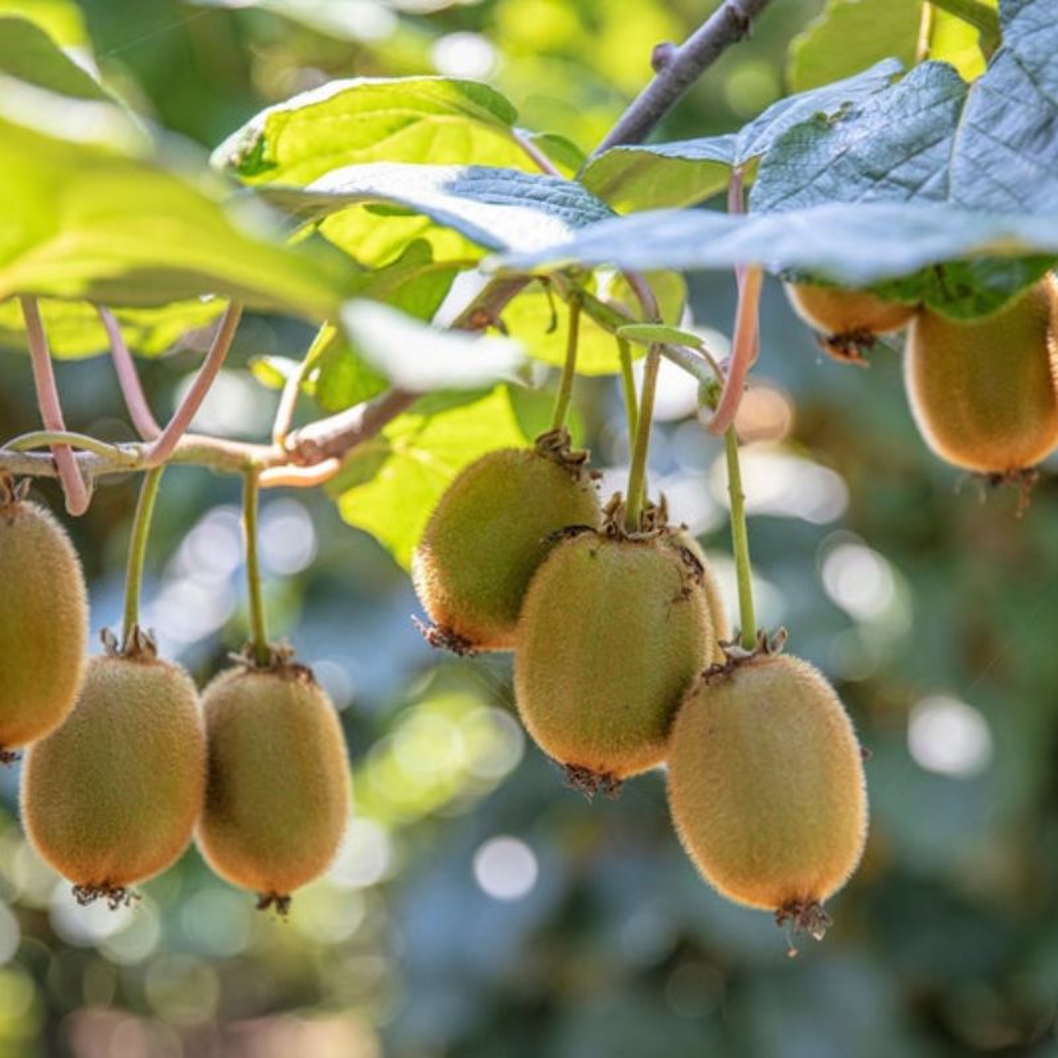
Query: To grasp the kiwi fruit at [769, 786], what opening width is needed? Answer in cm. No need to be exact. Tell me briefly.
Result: Measured across, the kiwi fruit at [769, 786] comes to 5 centimetres.
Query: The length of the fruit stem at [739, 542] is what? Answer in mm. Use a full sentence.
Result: Taking its longest dimension, the fruit stem at [739, 542] measures about 55 millimetres.
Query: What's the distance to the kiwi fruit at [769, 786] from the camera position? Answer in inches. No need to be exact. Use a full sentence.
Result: In camera coordinates, the kiwi fruit at [769, 786] has a depth of 25 inches.
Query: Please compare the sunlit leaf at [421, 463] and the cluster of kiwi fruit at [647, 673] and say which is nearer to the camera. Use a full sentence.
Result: Of the sunlit leaf at [421, 463] and the cluster of kiwi fruit at [647, 673], the one in front from the camera's view is the cluster of kiwi fruit.
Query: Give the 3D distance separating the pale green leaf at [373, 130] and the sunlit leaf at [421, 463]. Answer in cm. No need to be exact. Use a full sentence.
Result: Measured point to point, the pale green leaf at [373, 130] and the sunlit leaf at [421, 463] are 13 centimetres apart.
